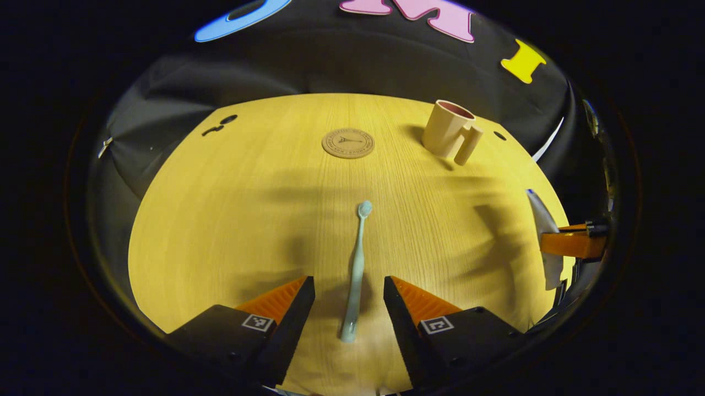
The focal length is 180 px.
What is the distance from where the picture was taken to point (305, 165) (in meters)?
0.250

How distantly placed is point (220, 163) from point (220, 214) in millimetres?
123

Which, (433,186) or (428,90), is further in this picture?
(428,90)

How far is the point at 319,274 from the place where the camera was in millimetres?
162

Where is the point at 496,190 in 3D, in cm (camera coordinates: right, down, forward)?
(28.0, -2.3, 25.6)

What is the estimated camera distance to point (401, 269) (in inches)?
6.70

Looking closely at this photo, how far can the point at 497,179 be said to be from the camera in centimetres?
27.8

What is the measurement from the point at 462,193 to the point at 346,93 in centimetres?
44.6

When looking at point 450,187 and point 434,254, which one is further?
point 450,187

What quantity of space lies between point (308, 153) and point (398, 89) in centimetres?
39.7

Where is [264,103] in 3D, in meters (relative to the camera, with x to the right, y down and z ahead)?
(-0.246, -0.313, 0.382)

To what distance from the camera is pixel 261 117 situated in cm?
33.6

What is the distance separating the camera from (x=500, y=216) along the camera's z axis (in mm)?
218

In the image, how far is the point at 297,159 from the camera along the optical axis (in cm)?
25.7

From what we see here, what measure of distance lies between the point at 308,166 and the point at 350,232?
12.8 cm

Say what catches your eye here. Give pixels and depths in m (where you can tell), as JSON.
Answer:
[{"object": "coaster", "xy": [348, 144], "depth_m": 0.284}, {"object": "cup", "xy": [451, 131], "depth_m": 0.234}, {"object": "wooden desktop", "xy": [231, 219], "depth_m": 0.186}, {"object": "pale green toothbrush", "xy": [356, 269], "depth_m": 0.163}, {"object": "tube", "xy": [552, 268]}]

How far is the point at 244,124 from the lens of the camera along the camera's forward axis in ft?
1.043

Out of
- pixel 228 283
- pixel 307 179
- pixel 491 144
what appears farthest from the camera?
pixel 491 144
